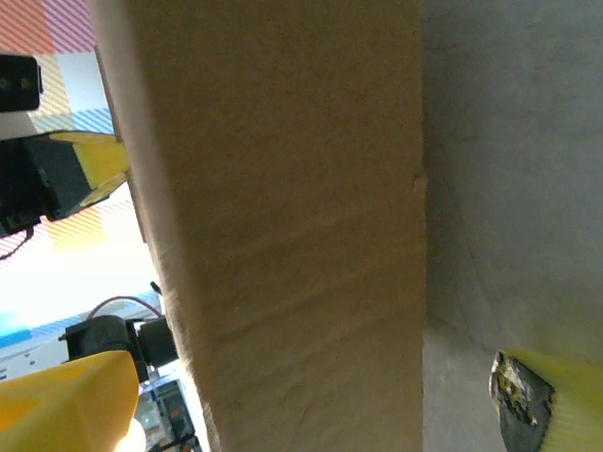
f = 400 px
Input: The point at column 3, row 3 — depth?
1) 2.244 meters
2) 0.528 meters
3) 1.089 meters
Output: 2
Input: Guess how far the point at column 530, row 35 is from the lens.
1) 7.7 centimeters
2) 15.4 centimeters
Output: 1
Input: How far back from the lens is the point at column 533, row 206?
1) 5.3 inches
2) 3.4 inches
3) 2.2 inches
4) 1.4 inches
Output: 2
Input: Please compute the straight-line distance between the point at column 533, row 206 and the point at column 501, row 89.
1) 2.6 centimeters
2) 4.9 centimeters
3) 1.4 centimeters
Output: 1
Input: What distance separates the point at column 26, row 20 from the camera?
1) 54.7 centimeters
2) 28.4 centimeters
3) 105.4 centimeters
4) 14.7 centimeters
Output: 1
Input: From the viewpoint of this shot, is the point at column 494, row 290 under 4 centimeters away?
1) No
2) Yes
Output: 1
